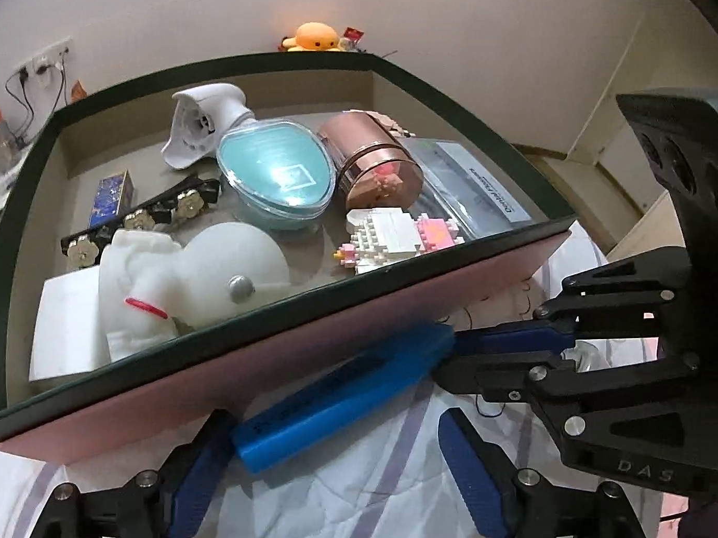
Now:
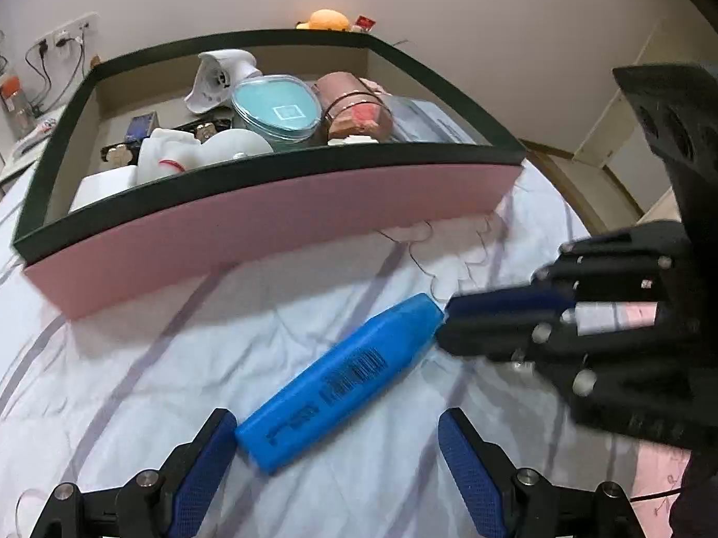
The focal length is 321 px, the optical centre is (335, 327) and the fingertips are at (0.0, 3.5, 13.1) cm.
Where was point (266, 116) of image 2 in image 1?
[265, 187]
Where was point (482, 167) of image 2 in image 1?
[534, 245]
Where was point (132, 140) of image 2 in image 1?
[98, 222]
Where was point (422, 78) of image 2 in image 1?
[445, 113]
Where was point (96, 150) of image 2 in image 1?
[61, 228]
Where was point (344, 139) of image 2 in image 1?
[368, 212]
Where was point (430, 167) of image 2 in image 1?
[483, 263]
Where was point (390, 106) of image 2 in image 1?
[415, 154]
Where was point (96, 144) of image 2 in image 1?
[63, 212]
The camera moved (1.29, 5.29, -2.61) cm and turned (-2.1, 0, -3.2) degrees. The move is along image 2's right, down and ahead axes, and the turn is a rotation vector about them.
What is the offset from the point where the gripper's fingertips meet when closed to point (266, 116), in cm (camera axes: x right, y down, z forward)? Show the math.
Same point in image 1: (265, 187)
Lens distortion: too large to triangulate
Depth by eye ≈ 15.1 cm
Right of the camera ≈ -4.0 cm
Down from the camera ≈ -12.1 cm
Offset = (right, down, depth) - fingertips = (-4.0, -12.1, 15.1) - (0.0, 3.5, 13.1) = (-4.0, -15.6, 2.0) cm
Is that point where the fingertips would close? no
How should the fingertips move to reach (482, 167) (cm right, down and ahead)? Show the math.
Same point in image 1: (534, 245)
Lens distortion: too large to triangulate
Depth by eye ≈ 15.1 cm
Right of the camera ≈ 8.3 cm
Down from the camera ≈ -9.1 cm
Offset = (right, down, depth) - fingertips = (8.3, -9.1, 15.1) - (0.0, 3.5, 13.1) = (8.3, -12.6, 2.0) cm
Is that point where the fingertips would close? no
